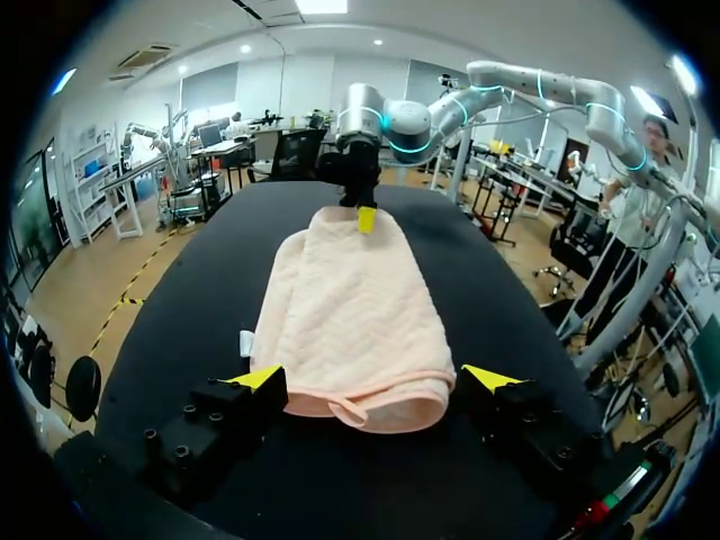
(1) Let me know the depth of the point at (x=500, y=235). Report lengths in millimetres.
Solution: 2189 millimetres.
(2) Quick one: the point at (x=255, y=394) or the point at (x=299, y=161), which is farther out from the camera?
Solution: The point at (x=299, y=161).
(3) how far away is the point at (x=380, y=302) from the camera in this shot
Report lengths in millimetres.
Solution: 255 millimetres.
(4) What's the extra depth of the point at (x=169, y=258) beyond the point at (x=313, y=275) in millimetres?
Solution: 1070 millimetres.
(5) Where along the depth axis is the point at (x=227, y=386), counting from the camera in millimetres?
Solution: 79 millimetres.
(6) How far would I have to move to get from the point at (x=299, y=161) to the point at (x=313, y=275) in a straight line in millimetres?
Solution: 1619 millimetres.
